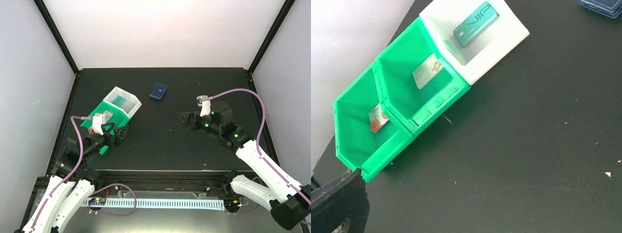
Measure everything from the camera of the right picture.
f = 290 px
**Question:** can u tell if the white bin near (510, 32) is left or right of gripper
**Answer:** Right

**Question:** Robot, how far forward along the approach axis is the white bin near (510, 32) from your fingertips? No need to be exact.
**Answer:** 35 cm

